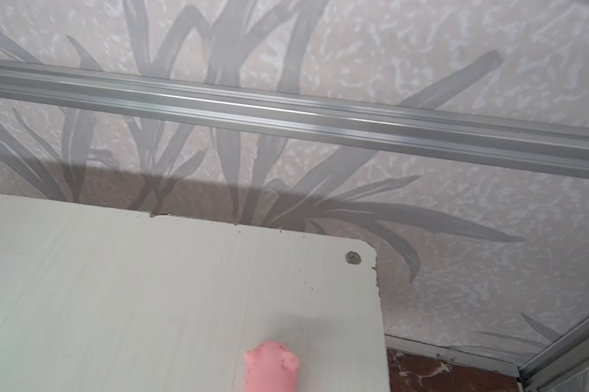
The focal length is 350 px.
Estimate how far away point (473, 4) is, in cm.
28.0
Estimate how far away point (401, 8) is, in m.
0.294
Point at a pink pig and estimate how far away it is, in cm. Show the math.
Location: (273, 364)
Edge pixels: (245, 384), (296, 384)
Size in the image = 296 - 245 = 51 px
Actual size ≈ 2.9 cm
Depth = focal length · actual size / size in the image = 350 · 2.9 / 51 = 19.9 cm
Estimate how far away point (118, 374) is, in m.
0.223
